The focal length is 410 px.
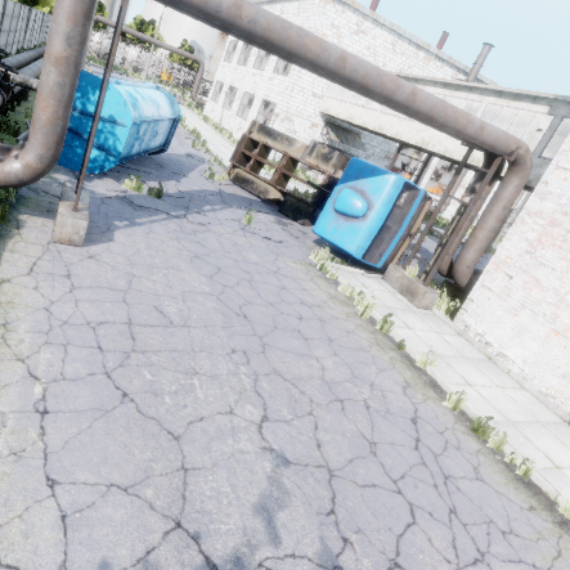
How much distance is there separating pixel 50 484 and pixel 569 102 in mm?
18007

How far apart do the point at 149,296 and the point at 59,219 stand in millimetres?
2302

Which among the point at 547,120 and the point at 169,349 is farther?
the point at 547,120

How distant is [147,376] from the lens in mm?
5632

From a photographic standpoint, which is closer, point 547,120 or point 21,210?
point 21,210

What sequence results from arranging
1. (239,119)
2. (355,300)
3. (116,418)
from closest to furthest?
(116,418), (355,300), (239,119)

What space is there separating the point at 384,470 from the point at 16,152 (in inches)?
329

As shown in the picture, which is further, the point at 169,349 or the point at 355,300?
the point at 355,300

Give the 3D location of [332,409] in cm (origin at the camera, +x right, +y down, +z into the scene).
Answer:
(70, 189, 679)

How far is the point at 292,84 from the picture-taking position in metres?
26.0

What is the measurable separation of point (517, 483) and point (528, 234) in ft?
21.3

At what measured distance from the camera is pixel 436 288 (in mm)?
15582

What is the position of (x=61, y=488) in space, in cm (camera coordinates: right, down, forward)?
(-212, 189, 392)

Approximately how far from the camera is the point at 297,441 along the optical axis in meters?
5.85

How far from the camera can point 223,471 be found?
4907 millimetres

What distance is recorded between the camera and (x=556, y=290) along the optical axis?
1057 cm

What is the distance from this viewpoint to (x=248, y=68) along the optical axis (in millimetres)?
32825

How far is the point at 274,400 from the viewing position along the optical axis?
6.36 metres

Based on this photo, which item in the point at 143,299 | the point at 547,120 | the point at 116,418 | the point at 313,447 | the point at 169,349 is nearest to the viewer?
the point at 116,418

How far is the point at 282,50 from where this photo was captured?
7598 millimetres

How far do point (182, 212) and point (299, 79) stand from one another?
61.1 ft

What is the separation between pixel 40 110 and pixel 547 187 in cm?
1173

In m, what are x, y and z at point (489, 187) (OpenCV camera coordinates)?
(6.10, -3.03, 12.83)
